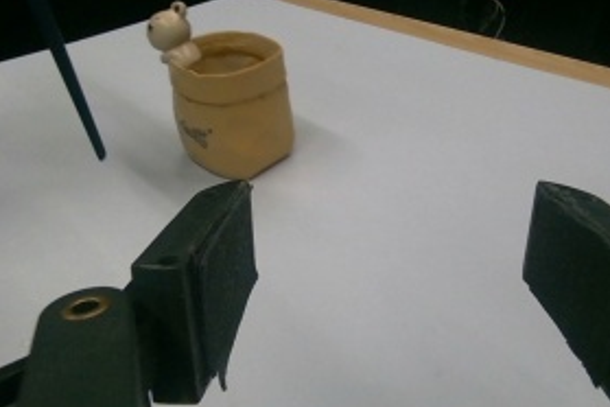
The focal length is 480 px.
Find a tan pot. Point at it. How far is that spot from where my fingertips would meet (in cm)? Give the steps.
Where the fingertips would meet: at (391, 231), depth: about 11.2 cm
Tan pot: at (232, 106), depth: about 28.8 cm
Forward = object depth - fingertip depth = 28.8 - 11.2 = 17.6 cm
Right of the fingertips: about -8.2 cm
Down from the fingertips: about -6.5 cm
Total distance = sqrt(forward^2 + right^2 + down^2) = sqrt(17.6^2 + (-8.2)^2 + (-6.5)^2) = 20.5 cm
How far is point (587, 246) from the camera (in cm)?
8.1
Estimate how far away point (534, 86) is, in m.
0.416
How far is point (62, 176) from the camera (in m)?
0.334
